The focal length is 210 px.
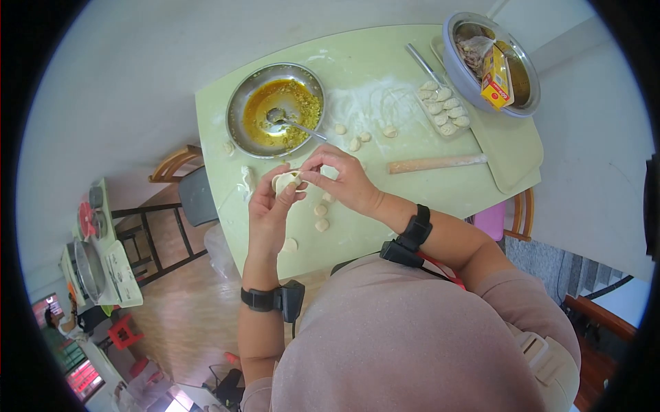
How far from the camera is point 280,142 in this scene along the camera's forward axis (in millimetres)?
474

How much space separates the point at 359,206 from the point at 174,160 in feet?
3.005

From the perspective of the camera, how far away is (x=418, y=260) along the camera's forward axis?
318 millimetres

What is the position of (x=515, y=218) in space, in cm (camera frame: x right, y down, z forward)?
(94.8, 6.0, 83.4)

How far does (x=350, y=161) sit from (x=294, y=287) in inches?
8.06

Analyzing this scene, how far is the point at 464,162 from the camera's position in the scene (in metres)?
0.451

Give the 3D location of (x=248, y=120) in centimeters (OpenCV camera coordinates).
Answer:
(-22.6, -21.9, 46.8)

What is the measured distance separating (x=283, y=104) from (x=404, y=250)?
426 mm

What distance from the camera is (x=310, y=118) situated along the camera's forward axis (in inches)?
17.76

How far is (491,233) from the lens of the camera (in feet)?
2.967

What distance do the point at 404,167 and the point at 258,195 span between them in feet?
1.039

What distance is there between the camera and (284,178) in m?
0.297

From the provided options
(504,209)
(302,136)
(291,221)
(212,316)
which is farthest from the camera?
(212,316)

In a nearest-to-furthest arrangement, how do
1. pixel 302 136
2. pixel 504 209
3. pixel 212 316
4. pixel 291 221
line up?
pixel 302 136, pixel 291 221, pixel 504 209, pixel 212 316

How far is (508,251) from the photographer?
1.083 m

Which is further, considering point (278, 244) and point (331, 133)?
point (331, 133)

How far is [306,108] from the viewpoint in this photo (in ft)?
1.517

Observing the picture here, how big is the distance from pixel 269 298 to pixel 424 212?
273 mm

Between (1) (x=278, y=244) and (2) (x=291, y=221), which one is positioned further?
(2) (x=291, y=221)

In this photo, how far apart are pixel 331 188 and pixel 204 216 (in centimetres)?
92.9

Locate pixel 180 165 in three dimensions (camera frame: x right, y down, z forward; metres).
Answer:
(-0.738, -0.197, 0.773)

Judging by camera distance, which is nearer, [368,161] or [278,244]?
[278,244]

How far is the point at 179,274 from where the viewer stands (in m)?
1.178
